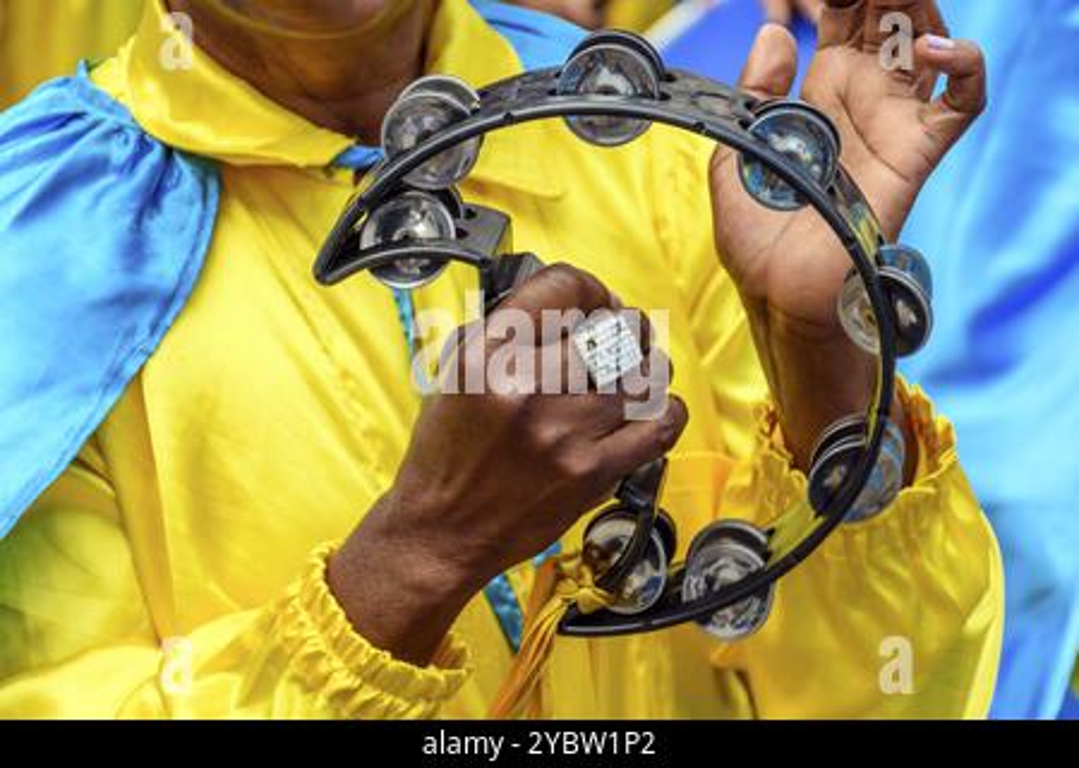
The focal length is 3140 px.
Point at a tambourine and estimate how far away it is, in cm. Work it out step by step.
Location: (770, 176)
Edges: (454, 80), (828, 531)
Size in the image = sqrt((828 - 454)**2 + (531 - 80)**2) = 586 px
Actual size ~ 24.1 cm
Depth = focal length * actual size / size in the image = 3140 * 24.1 / 586 = 129.1 cm
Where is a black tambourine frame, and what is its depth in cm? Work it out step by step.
Location: (703, 121)
Edges: (492, 87), (852, 505)
Size in the image = sqrt((852 - 492)**2 + (505 - 87)**2) = 552 px
Actual size ~ 22.3 cm
Depth = focal length * actual size / size in the image = 3140 * 22.3 / 552 = 126.9 cm
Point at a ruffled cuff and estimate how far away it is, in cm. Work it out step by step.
Location: (883, 529)
Edges: (725, 495), (960, 471)
Size in the image = sqrt((960 - 725)**2 + (495 - 471)**2) = 236 px
Actual size ~ 10.6 cm
Depth = focal length * actual size / size in the image = 3140 * 10.6 / 236 = 141.0 cm
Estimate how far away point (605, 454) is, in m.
1.28
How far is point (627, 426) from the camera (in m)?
1.29
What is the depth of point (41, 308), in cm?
137.3
